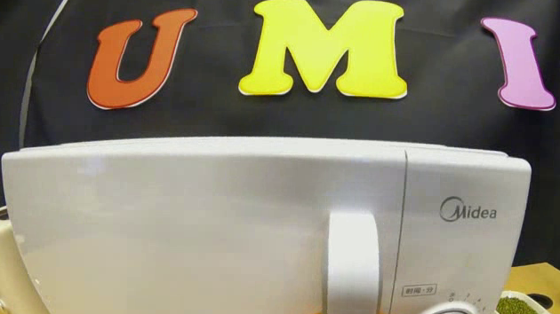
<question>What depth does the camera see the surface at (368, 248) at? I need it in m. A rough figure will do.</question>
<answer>approx. 0.10 metres</answer>
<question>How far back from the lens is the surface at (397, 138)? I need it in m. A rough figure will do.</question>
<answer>approx. 0.52 metres</answer>
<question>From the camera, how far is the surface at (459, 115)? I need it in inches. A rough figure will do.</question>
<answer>approx. 19 inches</answer>
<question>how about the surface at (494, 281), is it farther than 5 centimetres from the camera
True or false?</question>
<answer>true</answer>
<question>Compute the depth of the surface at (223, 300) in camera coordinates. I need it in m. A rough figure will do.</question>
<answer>approx. 0.13 metres</answer>
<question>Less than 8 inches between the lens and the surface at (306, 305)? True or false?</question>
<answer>true</answer>
